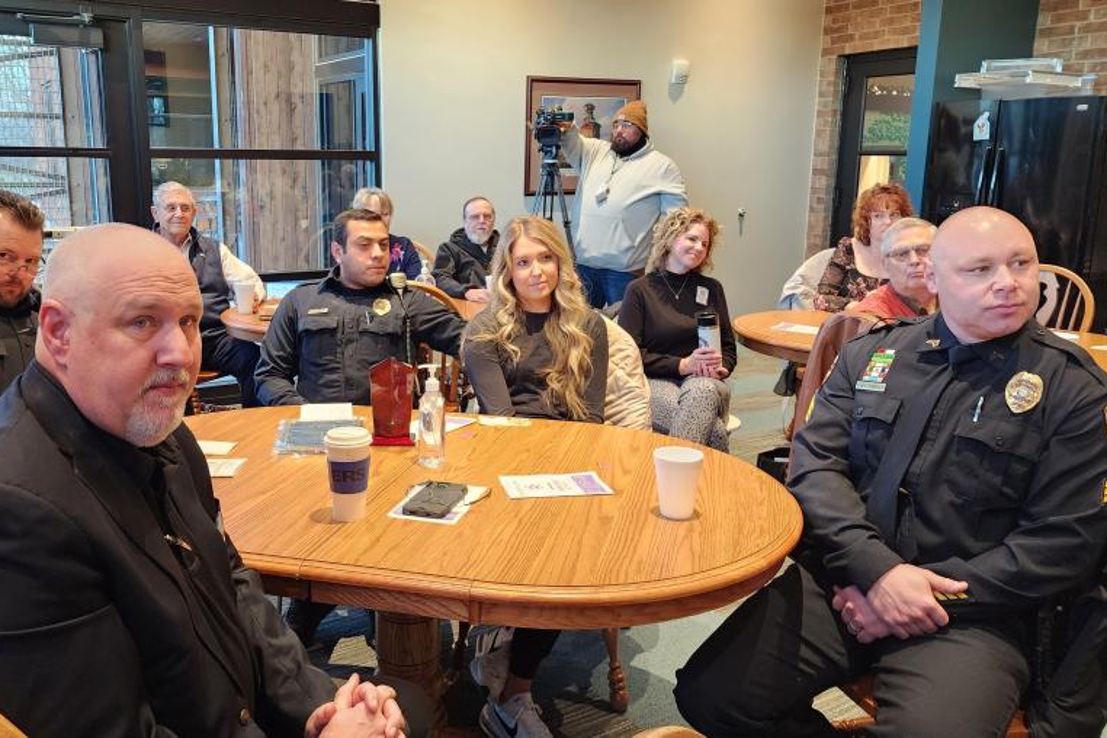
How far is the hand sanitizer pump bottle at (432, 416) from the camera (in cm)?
185.8
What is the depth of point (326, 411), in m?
2.28
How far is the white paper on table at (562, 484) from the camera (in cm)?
174.1
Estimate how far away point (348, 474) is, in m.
1.54
